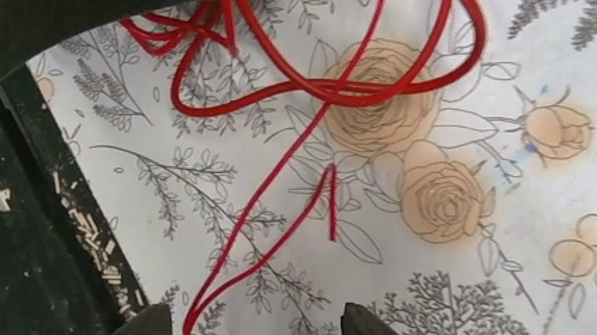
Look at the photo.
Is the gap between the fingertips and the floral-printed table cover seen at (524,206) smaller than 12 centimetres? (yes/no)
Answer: yes
